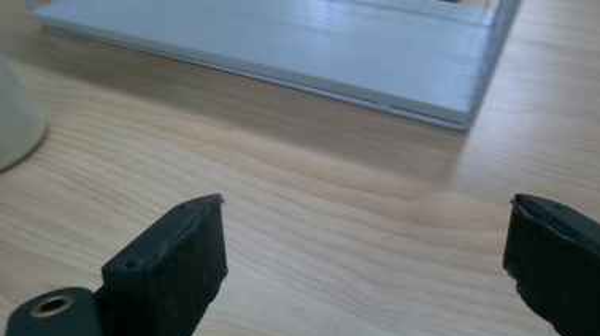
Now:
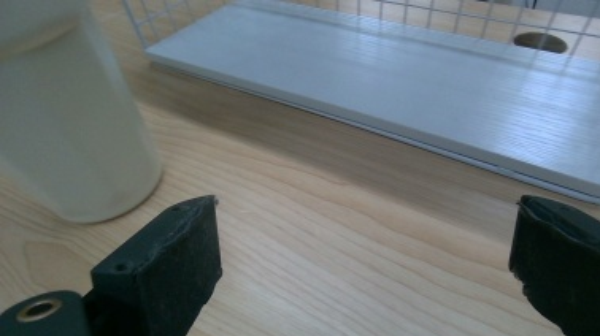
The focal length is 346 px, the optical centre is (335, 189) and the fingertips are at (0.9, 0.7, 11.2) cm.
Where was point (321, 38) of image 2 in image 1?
out of view
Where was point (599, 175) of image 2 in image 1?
[460, 103]
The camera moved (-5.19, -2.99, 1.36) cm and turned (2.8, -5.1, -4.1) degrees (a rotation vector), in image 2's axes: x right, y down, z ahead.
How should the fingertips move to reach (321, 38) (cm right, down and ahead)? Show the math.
Same point in image 1: out of view, so can't triangulate
Depth by eye ~ 33.0 cm
Right of the camera = (x - centre x) * depth / focal length = (321 - 335) * 33.0 / 346 = -1.3 cm
Down from the camera = (y - centre y) * depth / focal length = (38 - 189) * 33.0 / 346 = -14.4 cm
From the fingertips = (right, down, depth) - fingertips = (-1.3, -14.4, 33.0) - (0.9, 0.7, 11.2) = (-2.2, -15.1, 21.8) cm
Between the fingers? no
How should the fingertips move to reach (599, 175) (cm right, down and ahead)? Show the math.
Same point in image 1: (460, 103)
Lens distortion: small
Without the rotation = (460, 103) rotated by (-2.8, 5.1, 4.1) degrees = (500, 128)
Disparity in x = 500 - 599 = -99 px
Pixels from centre = 500 - 335 = 165 px
Depth = (focal length * move right - pixels from centre * move ahead) / disparity = (346 * (-5.19) - 165 * 1.36) / (-99) = (-1795.74 - 224.4) / (-99) = -2020.14 / (-99) = 20.4 cm
Right of the camera ~ 15.7 cm
Down from the camera ~ -0.9 cm
From the fingertips = (right, down, depth) - fingertips = (15.7, -0.9, 20.4) - (0.9, 0.7, 11.2) = (14.8, -1.6, 9.2) cm
Between the fingers? no
